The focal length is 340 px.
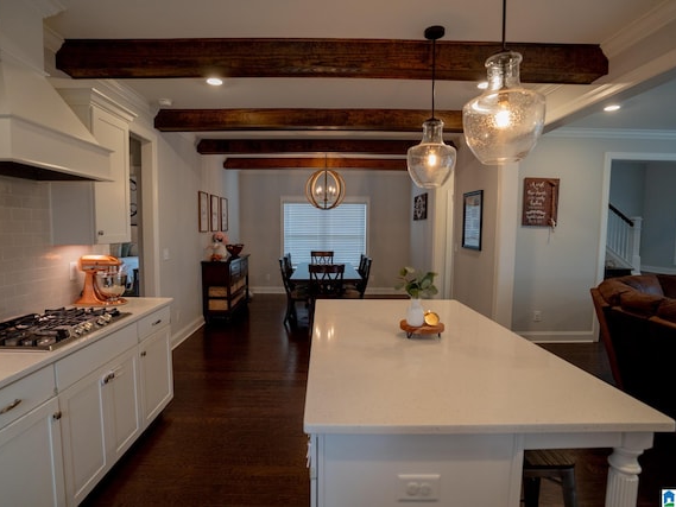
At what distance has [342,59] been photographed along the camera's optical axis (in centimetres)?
221

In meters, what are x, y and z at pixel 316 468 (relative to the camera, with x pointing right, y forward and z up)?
(-0.07, 1.03, -0.65)

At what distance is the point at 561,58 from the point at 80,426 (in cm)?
352

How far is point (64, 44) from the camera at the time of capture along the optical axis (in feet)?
7.16

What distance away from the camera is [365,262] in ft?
15.9

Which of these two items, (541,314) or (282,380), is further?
(541,314)

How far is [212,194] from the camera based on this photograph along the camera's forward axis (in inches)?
210

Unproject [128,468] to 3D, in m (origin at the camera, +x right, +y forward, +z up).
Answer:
(-1.23, 1.96, -1.26)

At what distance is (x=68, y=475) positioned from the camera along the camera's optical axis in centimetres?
147

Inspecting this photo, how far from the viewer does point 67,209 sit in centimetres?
212

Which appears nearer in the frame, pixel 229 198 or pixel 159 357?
pixel 159 357

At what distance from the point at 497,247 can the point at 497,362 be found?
95.4 inches

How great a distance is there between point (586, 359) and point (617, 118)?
2.56 metres

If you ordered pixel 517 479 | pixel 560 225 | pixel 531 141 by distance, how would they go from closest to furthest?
1. pixel 517 479
2. pixel 531 141
3. pixel 560 225

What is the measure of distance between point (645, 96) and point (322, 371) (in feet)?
12.3

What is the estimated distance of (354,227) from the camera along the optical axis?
733cm

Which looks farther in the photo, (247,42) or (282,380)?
(282,380)

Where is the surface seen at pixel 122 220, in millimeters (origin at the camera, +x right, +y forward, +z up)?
(-1567, 2425, 242)

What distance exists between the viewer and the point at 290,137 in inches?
182

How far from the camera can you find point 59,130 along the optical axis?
1632 millimetres

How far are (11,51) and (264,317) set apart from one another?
4236mm

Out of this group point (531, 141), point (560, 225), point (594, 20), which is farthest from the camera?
point (560, 225)

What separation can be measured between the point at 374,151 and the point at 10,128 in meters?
3.96
